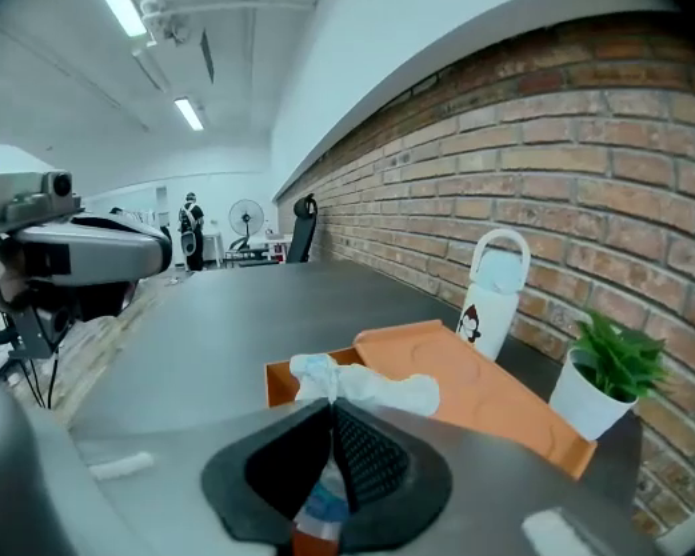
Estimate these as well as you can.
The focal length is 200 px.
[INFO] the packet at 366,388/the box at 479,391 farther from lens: The box
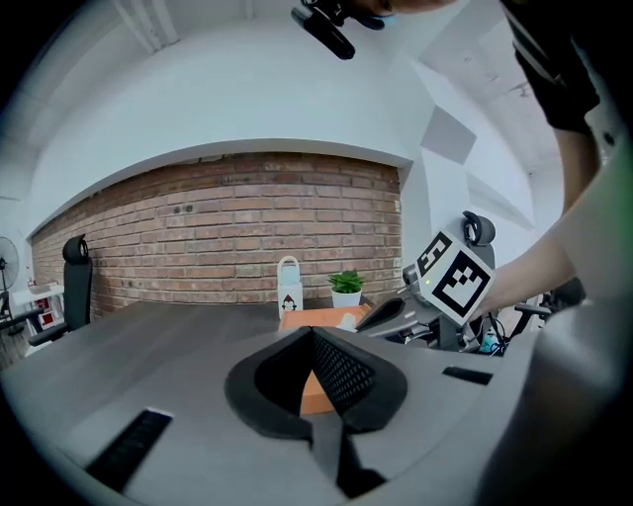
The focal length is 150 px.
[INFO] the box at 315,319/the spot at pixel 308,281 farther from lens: The spot at pixel 308,281
